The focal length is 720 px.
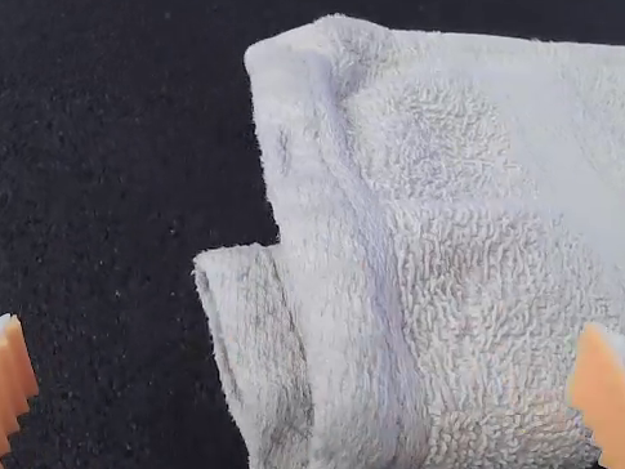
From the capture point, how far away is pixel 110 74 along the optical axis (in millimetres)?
173

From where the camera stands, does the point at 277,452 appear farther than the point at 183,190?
No

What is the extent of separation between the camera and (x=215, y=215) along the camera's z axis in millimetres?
165

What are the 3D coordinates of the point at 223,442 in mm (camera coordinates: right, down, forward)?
(-19, 45, 149)

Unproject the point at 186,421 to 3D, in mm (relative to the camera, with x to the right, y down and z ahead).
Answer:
(-27, 41, 149)

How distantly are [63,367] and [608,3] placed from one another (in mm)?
199

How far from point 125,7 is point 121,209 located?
2.33 inches

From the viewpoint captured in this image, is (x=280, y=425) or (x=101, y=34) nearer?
(x=280, y=425)

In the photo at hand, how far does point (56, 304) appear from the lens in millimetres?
152

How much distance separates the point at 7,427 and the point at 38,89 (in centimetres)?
10.0

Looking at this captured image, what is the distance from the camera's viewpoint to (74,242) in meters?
0.158

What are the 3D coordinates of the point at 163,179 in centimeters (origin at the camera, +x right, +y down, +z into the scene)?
(-3.5, -1.3, 16.6)

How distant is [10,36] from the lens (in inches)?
6.78

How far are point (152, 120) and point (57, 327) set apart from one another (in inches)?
2.21

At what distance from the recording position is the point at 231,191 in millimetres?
167

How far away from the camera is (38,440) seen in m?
0.142

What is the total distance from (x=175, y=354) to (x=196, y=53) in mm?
78

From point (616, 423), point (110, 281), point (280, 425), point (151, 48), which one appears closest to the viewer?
point (616, 423)

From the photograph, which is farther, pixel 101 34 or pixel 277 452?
pixel 101 34

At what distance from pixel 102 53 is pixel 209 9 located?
0.104ft

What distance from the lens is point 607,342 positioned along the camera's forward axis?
0.104m

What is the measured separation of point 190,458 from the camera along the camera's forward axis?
14.6cm

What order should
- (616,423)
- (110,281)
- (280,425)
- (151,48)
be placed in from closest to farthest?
1. (616,423)
2. (280,425)
3. (110,281)
4. (151,48)
